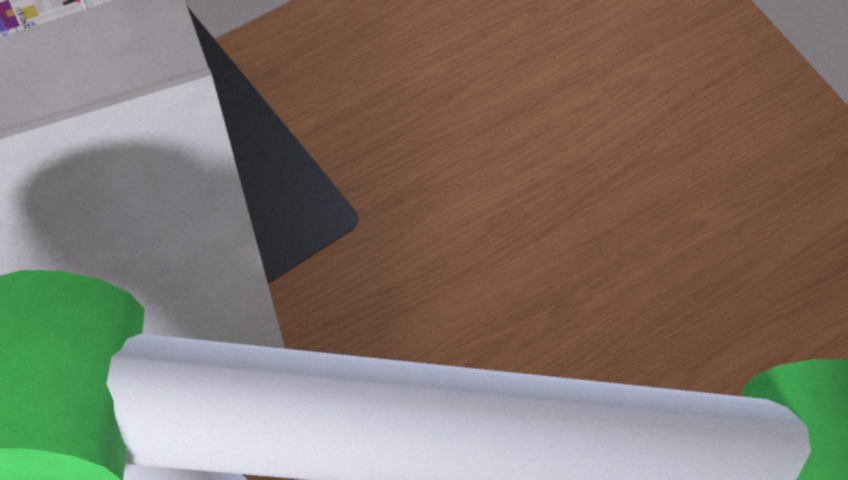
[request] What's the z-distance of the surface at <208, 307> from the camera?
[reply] 1.24m.
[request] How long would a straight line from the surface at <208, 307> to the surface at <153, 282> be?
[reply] 0.08m.
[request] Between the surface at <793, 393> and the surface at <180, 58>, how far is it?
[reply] 0.47m.
